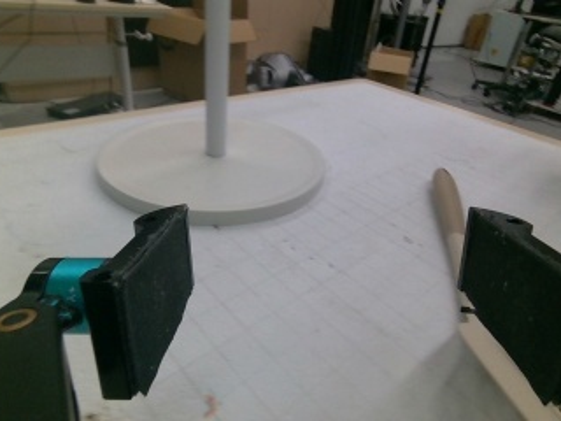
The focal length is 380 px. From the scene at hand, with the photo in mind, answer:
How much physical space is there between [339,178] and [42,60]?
1.839m

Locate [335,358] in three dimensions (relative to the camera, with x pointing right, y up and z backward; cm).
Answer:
(2.9, -7.7, -19.8)

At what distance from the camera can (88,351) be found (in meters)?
0.190

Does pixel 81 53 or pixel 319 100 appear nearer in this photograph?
pixel 319 100

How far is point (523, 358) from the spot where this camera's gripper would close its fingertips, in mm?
57

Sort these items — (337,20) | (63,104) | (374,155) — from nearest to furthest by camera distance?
(374,155), (63,104), (337,20)

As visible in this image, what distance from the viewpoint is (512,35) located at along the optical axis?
135.83 inches

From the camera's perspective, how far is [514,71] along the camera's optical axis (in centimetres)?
351.5

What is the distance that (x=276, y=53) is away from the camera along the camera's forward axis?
2.540 metres

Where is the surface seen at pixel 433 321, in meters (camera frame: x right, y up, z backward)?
(0.092, -0.067, -0.225)

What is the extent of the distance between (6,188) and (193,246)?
169 millimetres

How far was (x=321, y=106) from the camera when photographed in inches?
22.31

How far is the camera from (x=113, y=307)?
0.067 meters

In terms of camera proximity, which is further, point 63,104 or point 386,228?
point 63,104

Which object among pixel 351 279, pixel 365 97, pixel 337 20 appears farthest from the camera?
pixel 337 20

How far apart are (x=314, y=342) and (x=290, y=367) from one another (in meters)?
0.021

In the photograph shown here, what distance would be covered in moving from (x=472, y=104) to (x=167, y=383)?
11.284 ft

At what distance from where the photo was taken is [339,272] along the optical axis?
10.03 inches

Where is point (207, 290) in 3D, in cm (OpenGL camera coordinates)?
(-4.4, -4.8, -23.2)

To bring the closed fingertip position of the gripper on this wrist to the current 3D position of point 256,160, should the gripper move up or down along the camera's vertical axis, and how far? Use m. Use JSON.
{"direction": "up", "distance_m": 0.055}

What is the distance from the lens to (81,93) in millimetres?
2316

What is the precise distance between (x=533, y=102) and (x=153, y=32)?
2.990m

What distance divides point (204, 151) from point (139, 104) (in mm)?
2211

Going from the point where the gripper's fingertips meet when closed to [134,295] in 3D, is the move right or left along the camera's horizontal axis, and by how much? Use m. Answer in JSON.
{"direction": "left", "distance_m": 0.040}

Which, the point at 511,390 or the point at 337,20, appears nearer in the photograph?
the point at 511,390

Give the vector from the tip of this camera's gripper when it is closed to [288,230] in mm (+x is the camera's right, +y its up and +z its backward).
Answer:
(-6, -8, -177)

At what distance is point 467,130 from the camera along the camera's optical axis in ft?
1.753
